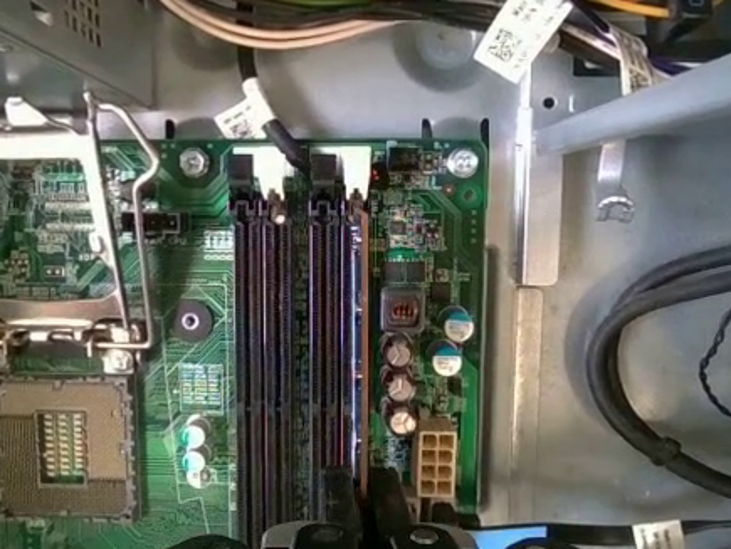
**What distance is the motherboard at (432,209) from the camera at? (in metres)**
~0.182m.

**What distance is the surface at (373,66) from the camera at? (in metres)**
~0.186m.

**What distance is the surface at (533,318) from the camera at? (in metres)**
~0.199m.

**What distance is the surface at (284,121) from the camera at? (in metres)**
~0.186m.

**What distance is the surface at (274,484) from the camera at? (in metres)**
~0.181m.

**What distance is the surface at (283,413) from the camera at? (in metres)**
~0.178m.

